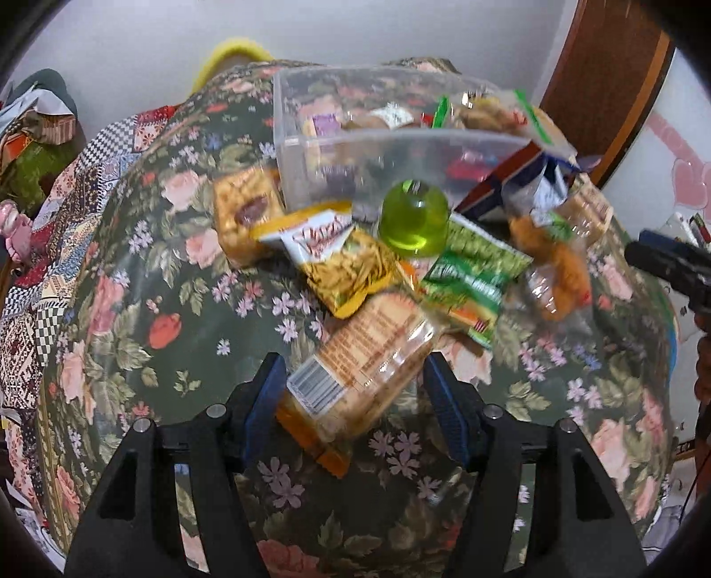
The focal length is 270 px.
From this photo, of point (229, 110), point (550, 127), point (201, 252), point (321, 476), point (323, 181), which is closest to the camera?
point (321, 476)

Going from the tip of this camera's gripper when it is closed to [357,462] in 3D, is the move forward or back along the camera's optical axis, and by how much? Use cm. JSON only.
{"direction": "back", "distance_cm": 1.9}

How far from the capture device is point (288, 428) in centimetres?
10.9

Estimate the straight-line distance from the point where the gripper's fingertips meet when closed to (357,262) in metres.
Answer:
0.048

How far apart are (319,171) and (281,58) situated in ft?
4.370

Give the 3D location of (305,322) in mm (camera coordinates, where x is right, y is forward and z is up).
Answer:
(-29, 154, -20)

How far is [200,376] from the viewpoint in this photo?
0.132 m

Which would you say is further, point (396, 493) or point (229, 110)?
point (229, 110)

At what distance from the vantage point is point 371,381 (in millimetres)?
107

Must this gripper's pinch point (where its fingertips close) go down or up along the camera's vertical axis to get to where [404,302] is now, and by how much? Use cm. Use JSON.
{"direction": "up", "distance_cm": 2.8}

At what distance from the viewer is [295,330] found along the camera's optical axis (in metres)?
0.151

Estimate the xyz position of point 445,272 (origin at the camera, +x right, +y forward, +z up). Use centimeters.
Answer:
(4.8, 14.1, 0.8)

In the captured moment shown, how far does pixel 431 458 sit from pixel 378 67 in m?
0.324

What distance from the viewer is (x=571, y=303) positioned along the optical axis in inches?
4.78

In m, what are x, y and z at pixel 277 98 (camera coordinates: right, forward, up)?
(-0.055, 0.151, 0.131)

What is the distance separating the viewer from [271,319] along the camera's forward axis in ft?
0.505

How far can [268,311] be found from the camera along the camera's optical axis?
0.157 m

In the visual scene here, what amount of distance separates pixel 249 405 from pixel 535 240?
16.6 centimetres

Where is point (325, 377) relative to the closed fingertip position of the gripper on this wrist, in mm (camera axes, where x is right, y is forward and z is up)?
(-13, -20, -3)

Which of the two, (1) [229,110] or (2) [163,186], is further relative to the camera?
(1) [229,110]

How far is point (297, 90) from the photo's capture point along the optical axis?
0.706ft

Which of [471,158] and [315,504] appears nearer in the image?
[315,504]

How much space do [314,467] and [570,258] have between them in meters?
0.179

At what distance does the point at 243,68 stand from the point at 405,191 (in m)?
0.479

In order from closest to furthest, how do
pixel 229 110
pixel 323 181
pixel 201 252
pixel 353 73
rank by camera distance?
pixel 323 181, pixel 201 252, pixel 353 73, pixel 229 110

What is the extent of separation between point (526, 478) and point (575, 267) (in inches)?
4.77

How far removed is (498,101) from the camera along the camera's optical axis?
6.57 inches
